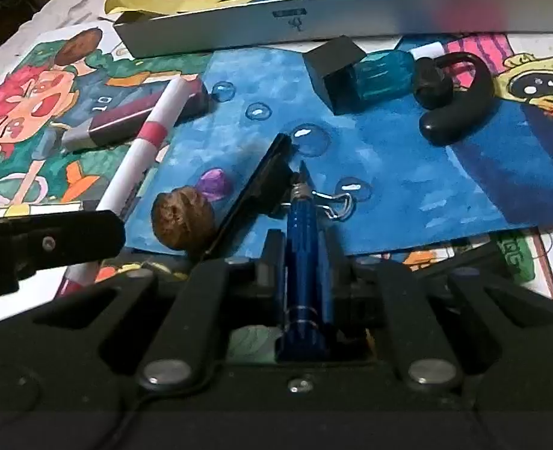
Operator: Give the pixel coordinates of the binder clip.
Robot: (336, 202)
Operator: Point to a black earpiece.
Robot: (453, 99)
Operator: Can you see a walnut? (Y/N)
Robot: Y
